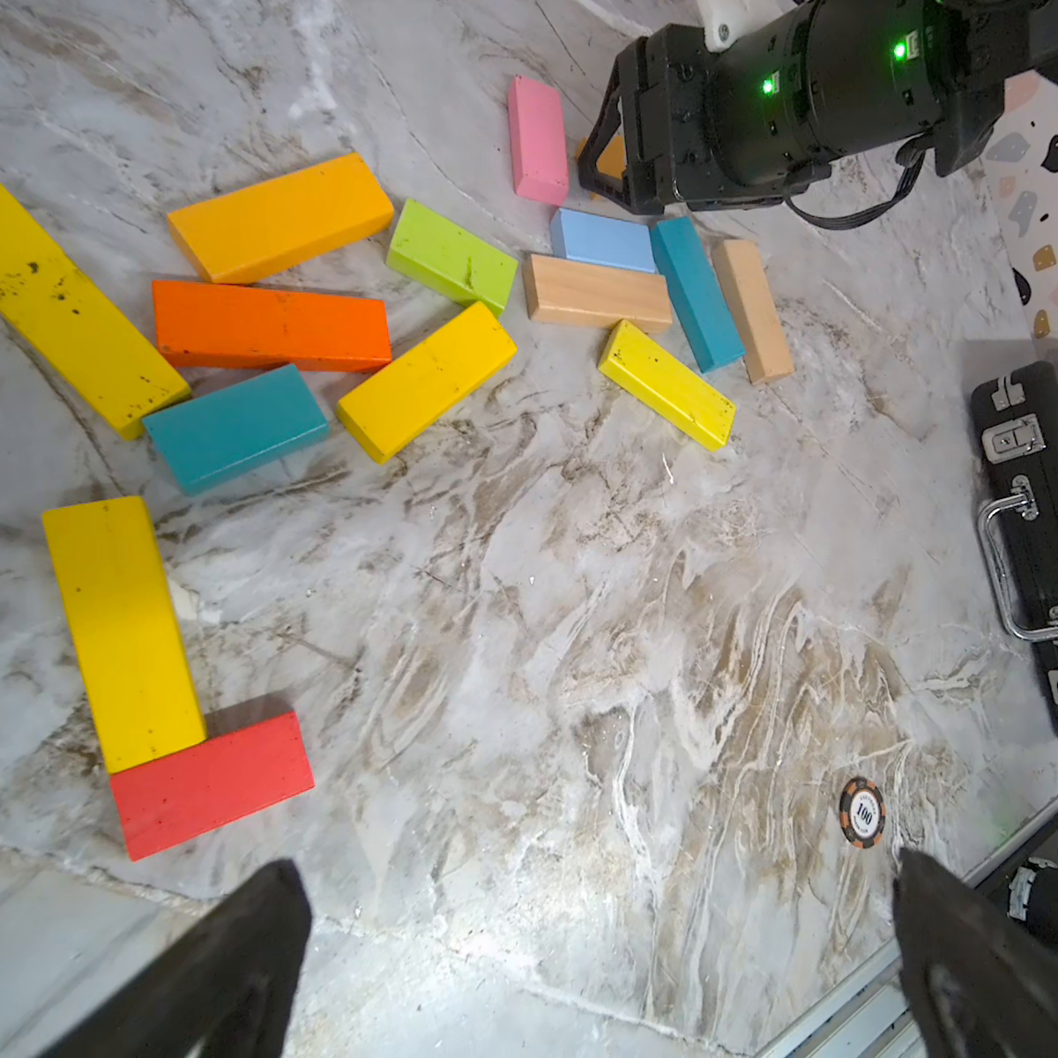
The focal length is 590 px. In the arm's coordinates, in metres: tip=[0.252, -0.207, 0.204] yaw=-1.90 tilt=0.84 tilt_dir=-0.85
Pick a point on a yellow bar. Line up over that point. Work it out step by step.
Yellow bar: pixel (639, 365)
Where the gripper would land: (383, 768)
Offset right in the picture ≈ 0.122 m
Offset up in the picture ≈ 0.203 m
Picture right, in the arm's axes = (cos(yaw), sin(yaw)) = (cos(-1.90), sin(-1.90)) = (-0.323, -0.946)
Picture up, in the arm's axes = (-sin(yaw), cos(yaw)) = (0.946, -0.323)
Move = offset right × picture right + offset up × picture up = 0.122 × (-0.323, -0.946) + 0.203 × (0.946, -0.323) = (0.153, -0.181) m
Target = tip + move = (0.252, -0.207) + (0.153, -0.181) = (0.405, -0.388) m
Length of the move = √(0.153² + (-0.181)²) = 0.237 m
Already lined up (within 0.02 m)? 0.237 ≥ 0.02, so no
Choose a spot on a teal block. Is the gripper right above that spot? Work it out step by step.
Teal block: pixel (240, 428)
Where the gripper would land: (383, 768)
Offset right in the picture ≈ -0.069 m
Offset up in the picture ≈ 0.129 m
Picture right, in the arm's axes = (cos(yaw), sin(yaw)) = (cos(-1.90), sin(-1.90)) = (-0.323, -0.946)
Picture up, in the arm's axes = (-sin(yaw), cos(yaw)) = (0.946, -0.323)
Move = offset right × picture right + offset up × picture up = -0.069 × (-0.323, -0.946) + 0.129 × (0.946, -0.323) = (0.144, 0.024) m
Target = tip + move = (0.252, -0.207) + (0.144, 0.024) = (0.396, -0.183) m
Length of the move = √(0.144² + 0.024²) = 0.146 m
Lined up (within 0.02 m)? 0.146 ≥ 0.02, so no
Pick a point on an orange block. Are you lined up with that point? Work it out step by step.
Orange block: pixel (222, 324)
Where the gripper would land: (383, 768)
Offset right in the picture ≈ -0.081 m
Offset up in the picture ≈ 0.170 m
Picture right, in the arm's axes = (cos(yaw), sin(yaw)) = (cos(-1.90), sin(-1.90)) = (-0.323, -0.946)
Picture up, in the arm's axes = (-sin(yaw), cos(yaw)) = (0.946, -0.323)
Move = offset right × picture right + offset up × picture up = -0.081 × (-0.323, -0.946) + 0.170 × (0.946, -0.323) = (0.187, 0.022) m
Target = tip + move = (0.252, -0.207) + (0.187, 0.022) = (0.439, -0.185) m
Length of the move = √(0.187² + 0.022²) = 0.188 m
Lined up (within 0.02 m)? 0.188 ≥ 0.02, so no
